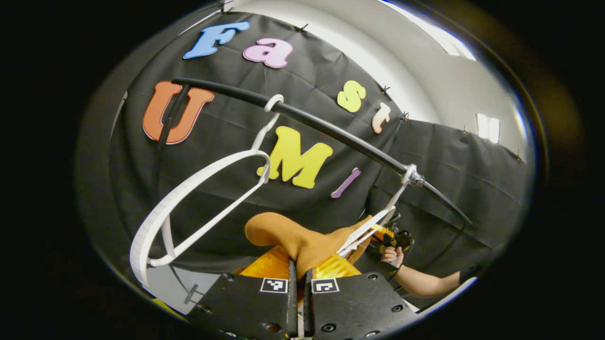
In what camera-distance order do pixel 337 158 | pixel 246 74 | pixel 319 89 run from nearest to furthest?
pixel 246 74
pixel 319 89
pixel 337 158

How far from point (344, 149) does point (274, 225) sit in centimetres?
75.6

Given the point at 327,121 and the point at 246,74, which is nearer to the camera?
the point at 246,74

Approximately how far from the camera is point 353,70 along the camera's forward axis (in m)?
0.650

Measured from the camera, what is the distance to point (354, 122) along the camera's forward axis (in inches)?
30.80

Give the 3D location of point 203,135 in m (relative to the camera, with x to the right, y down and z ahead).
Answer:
(-0.379, -0.167, 0.488)

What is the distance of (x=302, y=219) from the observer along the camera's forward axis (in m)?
0.874

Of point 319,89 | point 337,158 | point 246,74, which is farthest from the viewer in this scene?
point 337,158

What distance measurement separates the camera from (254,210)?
71.8 cm

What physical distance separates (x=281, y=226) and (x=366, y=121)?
0.912 m

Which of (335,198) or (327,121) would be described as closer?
(327,121)

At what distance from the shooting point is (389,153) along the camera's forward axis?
1.005m

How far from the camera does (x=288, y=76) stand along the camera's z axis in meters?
0.537

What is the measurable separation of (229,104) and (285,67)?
0.312 meters

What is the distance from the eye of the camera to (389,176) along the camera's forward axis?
3.120 ft

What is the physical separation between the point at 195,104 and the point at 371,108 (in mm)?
949

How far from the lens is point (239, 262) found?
0.858m

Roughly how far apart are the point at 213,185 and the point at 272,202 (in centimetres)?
30.6

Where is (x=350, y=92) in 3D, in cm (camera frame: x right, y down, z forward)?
(27.0, -50.4, 69.3)

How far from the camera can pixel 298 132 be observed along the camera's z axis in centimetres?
65.6

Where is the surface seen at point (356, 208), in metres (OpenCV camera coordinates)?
(0.415, 0.308, 1.056)

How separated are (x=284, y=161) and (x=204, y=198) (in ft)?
1.380
